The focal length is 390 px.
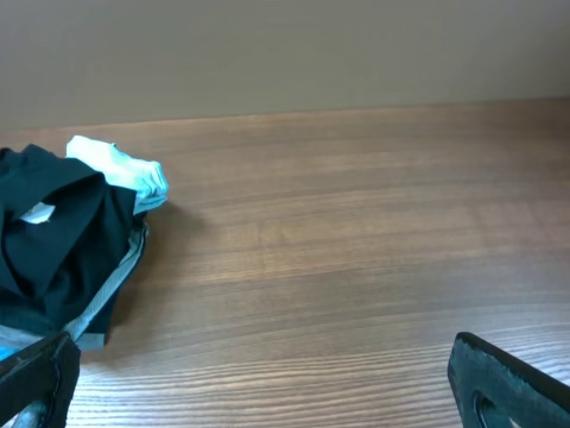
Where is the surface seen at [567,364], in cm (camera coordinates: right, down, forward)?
(37.3, 19.9, 52.3)

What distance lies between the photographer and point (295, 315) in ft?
1.755

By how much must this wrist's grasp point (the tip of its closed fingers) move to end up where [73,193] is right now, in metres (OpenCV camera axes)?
(-0.235, -0.058, 0.329)

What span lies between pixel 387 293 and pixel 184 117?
1.675 feet

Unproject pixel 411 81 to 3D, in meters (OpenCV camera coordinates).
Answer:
(0.256, -0.269, 0.795)

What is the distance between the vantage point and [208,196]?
0.653m

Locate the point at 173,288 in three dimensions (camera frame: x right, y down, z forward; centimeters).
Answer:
(-16.0, 10.6, 54.6)

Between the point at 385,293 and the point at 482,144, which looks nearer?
the point at 385,293

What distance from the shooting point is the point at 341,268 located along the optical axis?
58.6 cm

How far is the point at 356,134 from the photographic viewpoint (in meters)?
0.776

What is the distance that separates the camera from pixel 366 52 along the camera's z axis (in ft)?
2.366

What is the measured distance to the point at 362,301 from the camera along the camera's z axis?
1.823 ft

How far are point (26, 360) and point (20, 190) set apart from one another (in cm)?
39.9

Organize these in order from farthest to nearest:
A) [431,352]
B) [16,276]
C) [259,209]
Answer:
1. [259,209]
2. [431,352]
3. [16,276]

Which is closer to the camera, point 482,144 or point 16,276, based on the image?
point 16,276

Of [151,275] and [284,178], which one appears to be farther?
[284,178]

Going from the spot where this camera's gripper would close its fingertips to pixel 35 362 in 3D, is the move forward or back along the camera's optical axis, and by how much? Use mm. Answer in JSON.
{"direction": "back", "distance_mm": 20}

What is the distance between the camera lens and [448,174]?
0.727m

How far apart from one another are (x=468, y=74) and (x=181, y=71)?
1.887ft

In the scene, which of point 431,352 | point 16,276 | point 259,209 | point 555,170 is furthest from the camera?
point 555,170

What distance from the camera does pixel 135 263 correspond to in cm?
49.1

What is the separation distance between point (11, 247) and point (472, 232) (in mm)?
641

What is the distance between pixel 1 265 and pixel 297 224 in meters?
0.403

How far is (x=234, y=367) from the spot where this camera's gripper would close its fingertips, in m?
0.427

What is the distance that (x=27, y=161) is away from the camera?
433mm

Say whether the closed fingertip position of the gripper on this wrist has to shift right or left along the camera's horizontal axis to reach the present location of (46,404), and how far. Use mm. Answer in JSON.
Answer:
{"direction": "left", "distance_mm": 47}

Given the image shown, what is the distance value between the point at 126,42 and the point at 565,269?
79.2 centimetres
